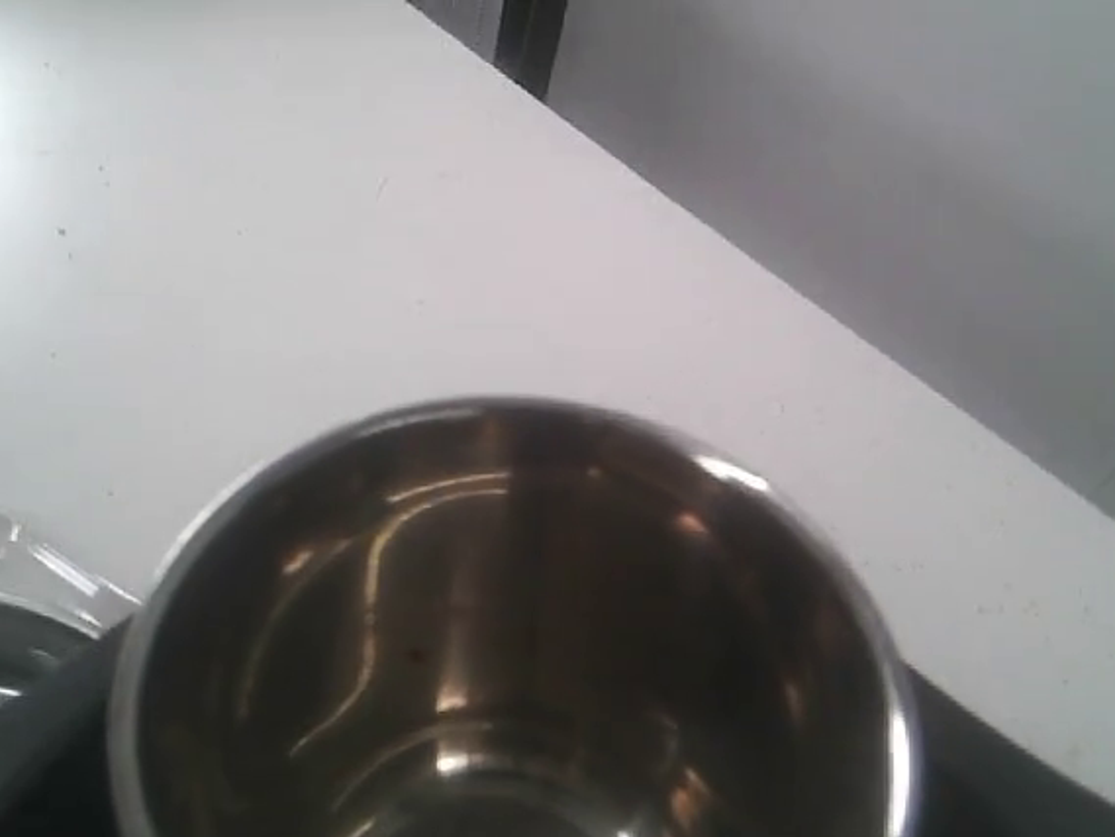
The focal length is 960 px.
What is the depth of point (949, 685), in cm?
35.7
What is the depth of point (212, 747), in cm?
10.2
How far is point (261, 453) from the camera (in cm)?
37.2
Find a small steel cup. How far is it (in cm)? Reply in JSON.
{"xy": [481, 569], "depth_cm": 12.3}
